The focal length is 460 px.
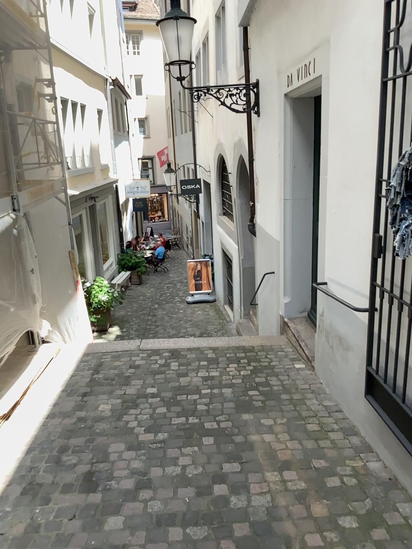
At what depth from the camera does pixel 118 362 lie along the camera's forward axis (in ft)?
14.8

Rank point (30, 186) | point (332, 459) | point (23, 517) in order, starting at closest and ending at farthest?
point (23, 517) < point (332, 459) < point (30, 186)

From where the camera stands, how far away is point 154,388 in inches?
150

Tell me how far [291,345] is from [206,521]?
2833 mm

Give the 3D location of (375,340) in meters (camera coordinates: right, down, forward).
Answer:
(0.93, 0.38, 2.53)

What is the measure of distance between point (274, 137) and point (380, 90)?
2745 mm

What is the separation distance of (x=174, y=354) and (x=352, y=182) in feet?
8.63

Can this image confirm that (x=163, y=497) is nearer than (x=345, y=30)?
Yes

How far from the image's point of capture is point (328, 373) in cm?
362

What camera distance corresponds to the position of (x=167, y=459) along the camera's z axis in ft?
8.89

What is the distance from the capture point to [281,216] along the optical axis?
495cm

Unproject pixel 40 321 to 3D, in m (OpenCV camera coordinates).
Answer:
(-1.68, 0.49, 4.64)

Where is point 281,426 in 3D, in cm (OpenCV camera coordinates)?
(49, 102, 305)

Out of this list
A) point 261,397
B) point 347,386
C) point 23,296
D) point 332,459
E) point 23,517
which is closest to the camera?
point 23,517

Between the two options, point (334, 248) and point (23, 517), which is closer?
point (23, 517)

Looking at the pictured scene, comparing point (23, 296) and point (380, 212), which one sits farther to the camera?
point (23, 296)

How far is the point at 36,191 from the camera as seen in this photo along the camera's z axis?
16.2 ft

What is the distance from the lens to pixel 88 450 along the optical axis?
286cm

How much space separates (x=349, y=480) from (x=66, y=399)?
225cm

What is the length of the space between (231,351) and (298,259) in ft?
4.04

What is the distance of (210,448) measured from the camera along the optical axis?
281 cm

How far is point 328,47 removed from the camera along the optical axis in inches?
122

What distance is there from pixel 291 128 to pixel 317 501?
3576 millimetres
